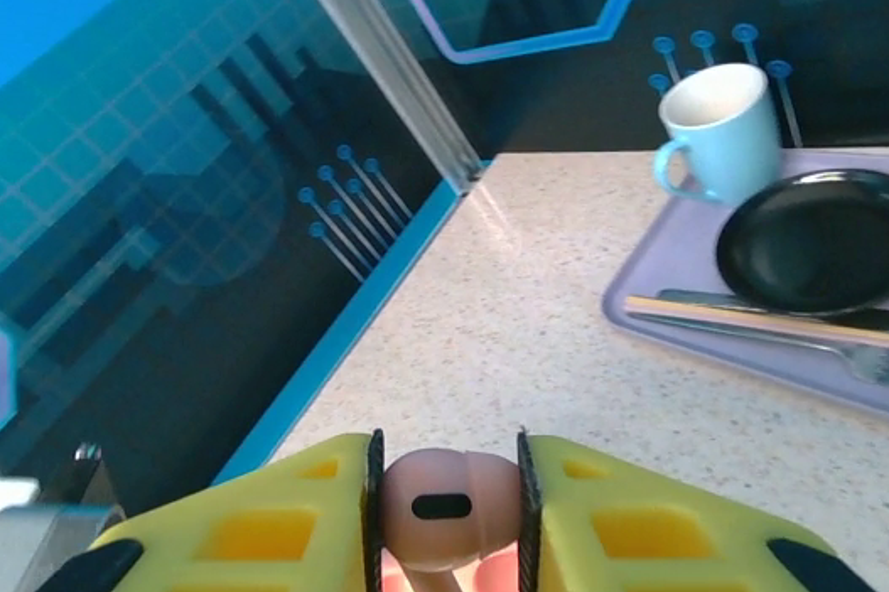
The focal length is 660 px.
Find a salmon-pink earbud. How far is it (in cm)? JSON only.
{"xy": [442, 501], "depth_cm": 8.1}
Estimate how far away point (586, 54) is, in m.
0.666
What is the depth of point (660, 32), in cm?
59.8
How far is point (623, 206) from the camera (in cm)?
66.5
